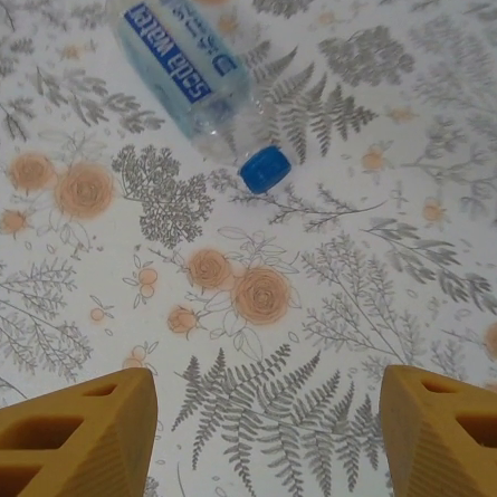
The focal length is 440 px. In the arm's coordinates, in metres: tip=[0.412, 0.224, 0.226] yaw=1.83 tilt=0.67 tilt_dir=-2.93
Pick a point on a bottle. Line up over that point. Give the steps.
Bottle: pixel (201, 83)
Going straight down, the gripper lands at: (255, 341)
Error right in the picture ≈ -0.034 m
Error up in the picture ≈ 0.159 m
Picture right, in the arm's axes = (cos(yaw), sin(yaw)) = (cos(1.83), sin(1.83)) = (-0.256, 0.967)
Picture up, in the arm's axes = (-sin(yaw), cos(yaw)) = (-0.967, -0.256)
Move = error right × picture right + error up × picture up = -0.034 × (-0.256, 0.967) + 0.159 × (-0.967, -0.256) = (-0.145, -0.074) m
Target = tip + move = (0.412, 0.224) + (-0.145, -0.074) = (0.267, 0.150) m
Length of the move = √((-0.145)² + (-0.074)²) = 0.163 m
Already lined up (within 0.02 m)? 0.163 ≥ 0.02, so no
